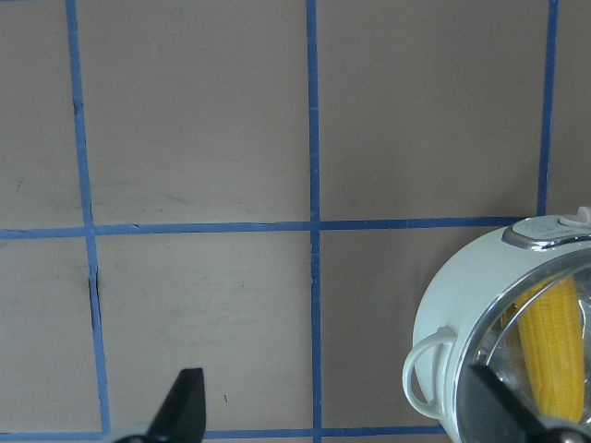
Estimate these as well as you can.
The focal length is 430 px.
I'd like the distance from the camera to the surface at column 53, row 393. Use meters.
approx. 0.48 m

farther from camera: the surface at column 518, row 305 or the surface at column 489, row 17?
the surface at column 489, row 17

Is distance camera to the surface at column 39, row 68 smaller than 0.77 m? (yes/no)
yes

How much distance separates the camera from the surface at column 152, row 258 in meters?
approx. 0.46 m

